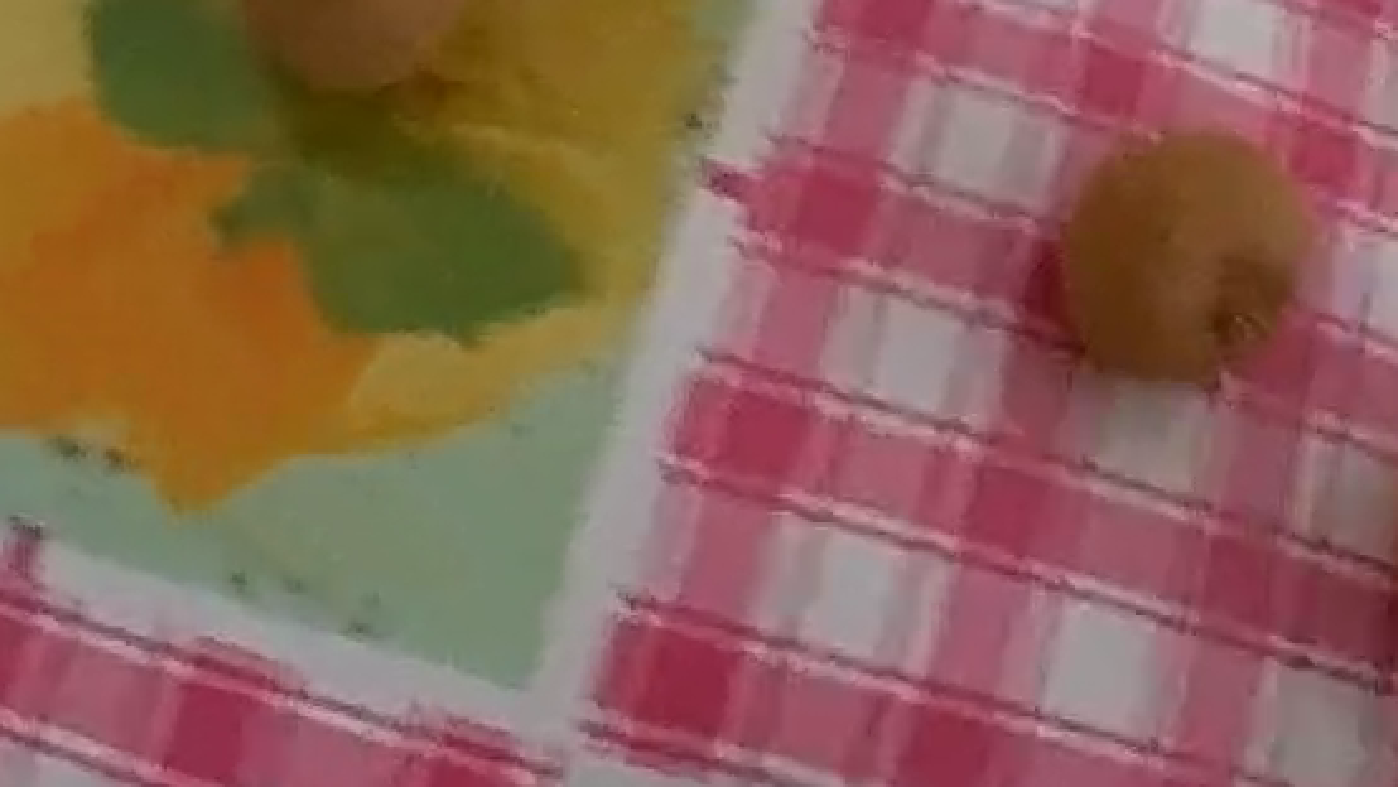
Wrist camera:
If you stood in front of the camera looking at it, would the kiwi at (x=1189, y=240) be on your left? yes
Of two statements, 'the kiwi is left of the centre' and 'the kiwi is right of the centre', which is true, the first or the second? the second
